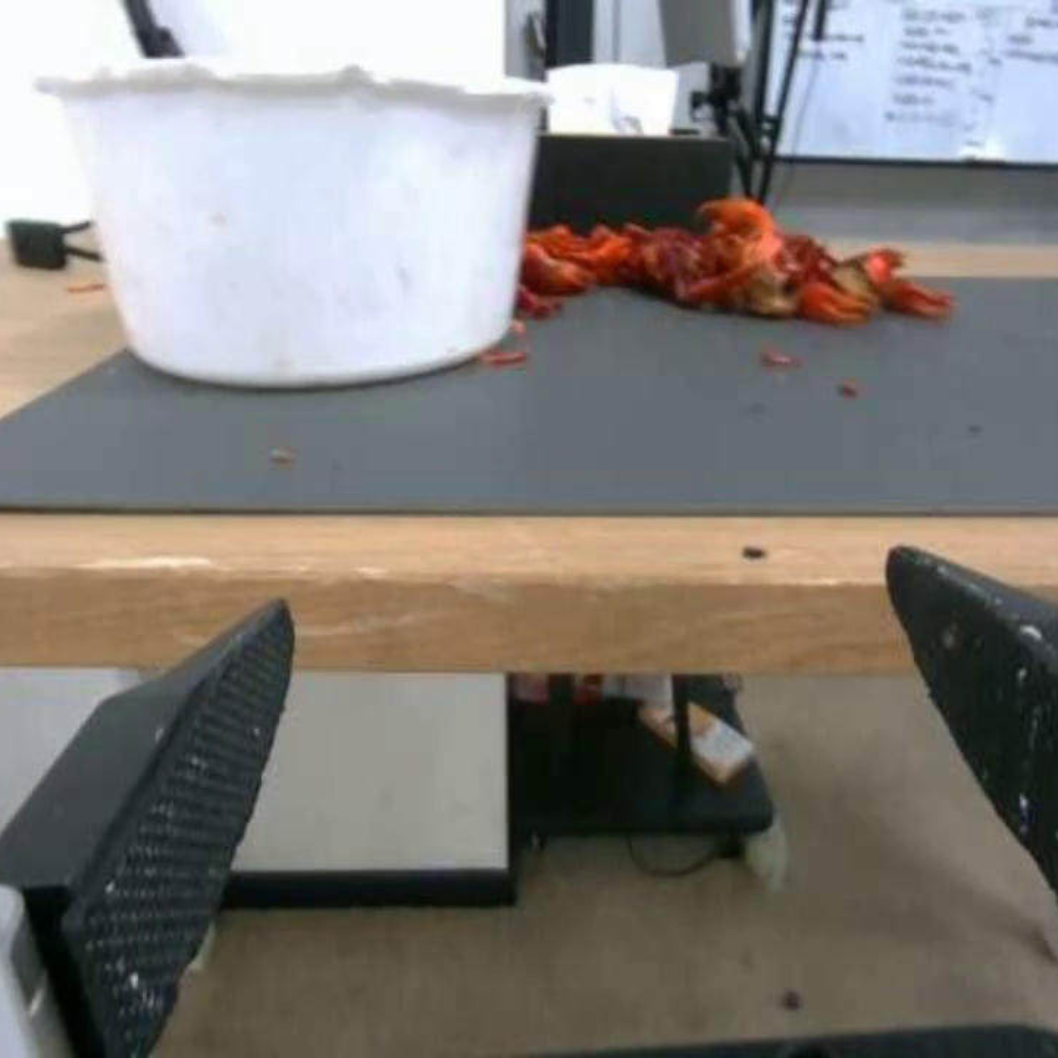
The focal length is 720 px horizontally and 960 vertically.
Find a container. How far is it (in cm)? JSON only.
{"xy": [313, 229], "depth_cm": 26.2}
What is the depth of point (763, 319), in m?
0.41
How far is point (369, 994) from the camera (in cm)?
96.8
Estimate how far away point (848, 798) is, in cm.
126.5
